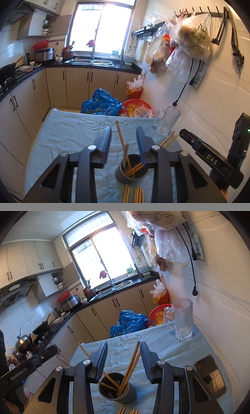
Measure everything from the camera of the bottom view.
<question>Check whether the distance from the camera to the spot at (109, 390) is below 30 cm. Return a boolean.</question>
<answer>True</answer>
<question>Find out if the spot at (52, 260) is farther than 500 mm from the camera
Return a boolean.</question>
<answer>True</answer>
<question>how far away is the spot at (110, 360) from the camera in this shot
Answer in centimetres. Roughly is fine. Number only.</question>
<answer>40</answer>
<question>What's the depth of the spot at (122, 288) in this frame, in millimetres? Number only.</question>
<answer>1303</answer>
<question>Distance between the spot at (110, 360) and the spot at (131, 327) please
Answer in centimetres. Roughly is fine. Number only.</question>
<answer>31</answer>
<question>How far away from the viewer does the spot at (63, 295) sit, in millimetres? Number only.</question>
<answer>1658</answer>
